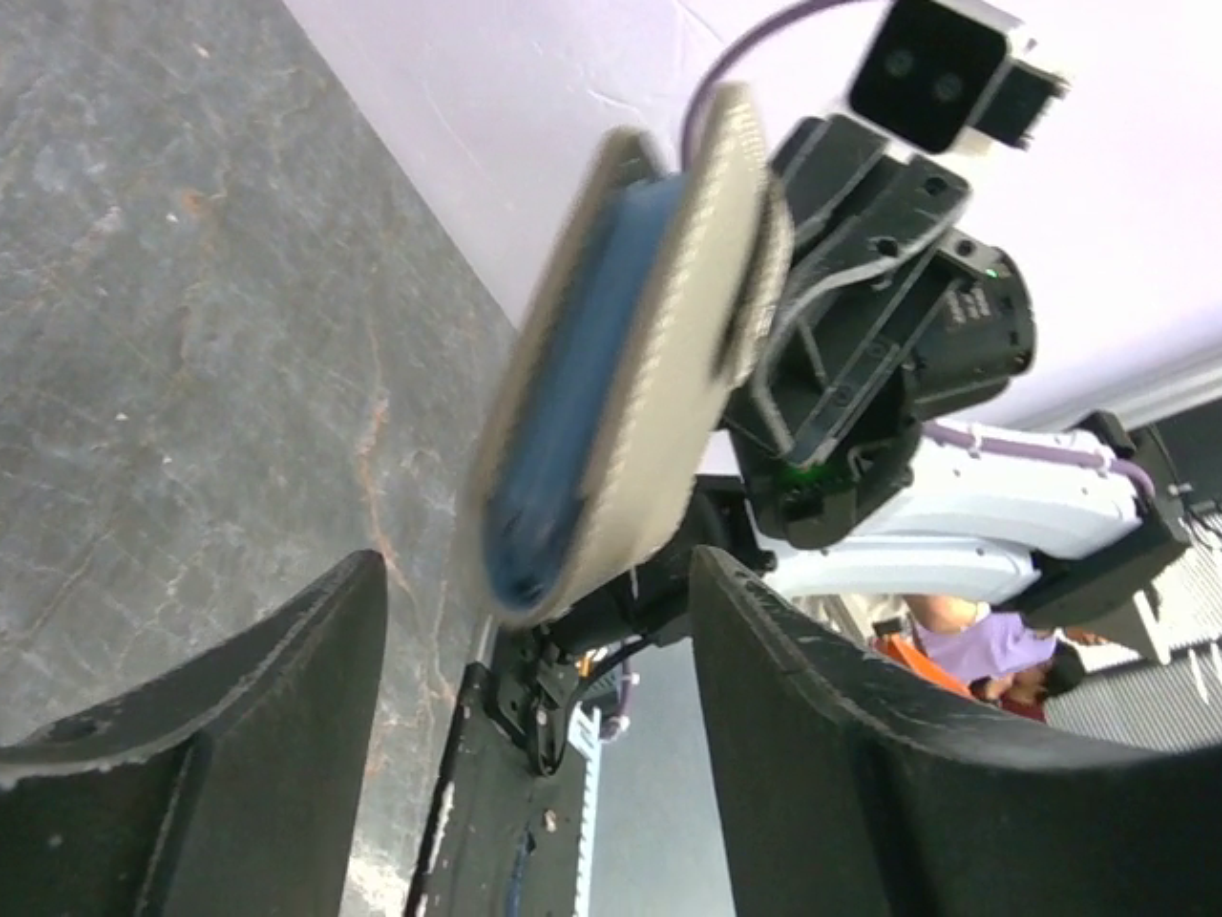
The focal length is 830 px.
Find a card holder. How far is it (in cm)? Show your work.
Position in the image: (665, 272)
Edges: (516, 625), (746, 90)
Apparent size = sqrt((746 - 516)**2 + (625 - 90)**2) = 582 px
Actual size ~ 7.8 cm
Depth = focal length * actual size / apparent size = 830 * 7.8 / 582 = 11.1 cm
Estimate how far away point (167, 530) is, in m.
0.320
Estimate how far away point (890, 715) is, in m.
0.075
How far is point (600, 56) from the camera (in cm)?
61.7
